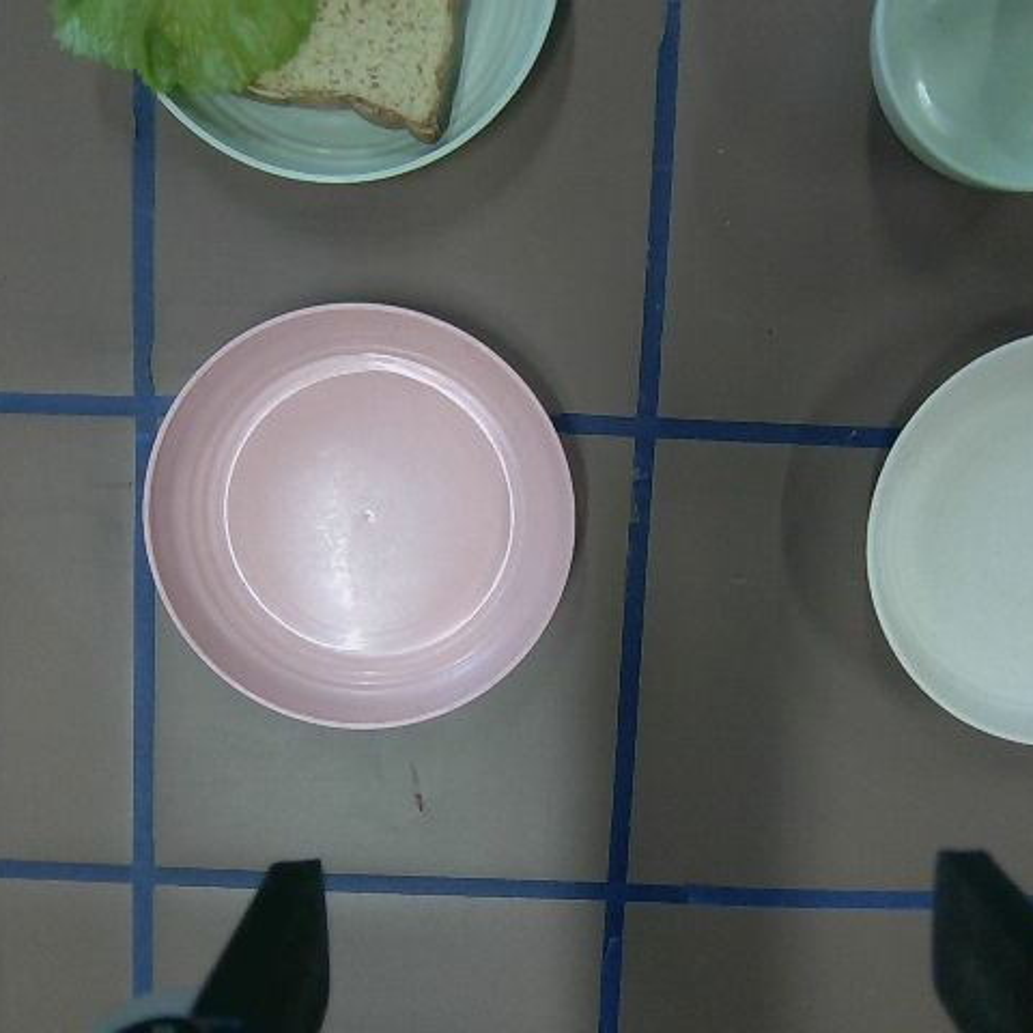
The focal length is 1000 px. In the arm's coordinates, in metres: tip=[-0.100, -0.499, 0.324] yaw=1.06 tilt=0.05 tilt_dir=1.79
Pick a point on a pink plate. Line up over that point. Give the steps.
Pink plate: at (360, 493)
Spot straight below the gripper: (555, 584)
Error right in the picture: about -0.094 m
Error up in the picture: about 0.046 m
Picture right, in the arm's axes = (cos(yaw), sin(yaw)) = (cos(1.06), sin(1.06)) = (0.489, 0.872)
Picture up, in the arm's axes = (-sin(yaw), cos(yaw)) = (-0.872, 0.489)
Move = error right * picture right + error up * picture up = -0.094 * (0.489, 0.872) + 0.046 * (-0.872, 0.489) = (-0.086, -0.059) m
New position = tip + move = (-0.100, -0.499) + (-0.086, -0.059) = (-0.186, -0.558) m
Distance to move = sqrt((-0.086)^2 + (-0.059)^2) = 0.104 m
Lined up before the move (within 0.02 m)? 0.104 >= 0.02, so no
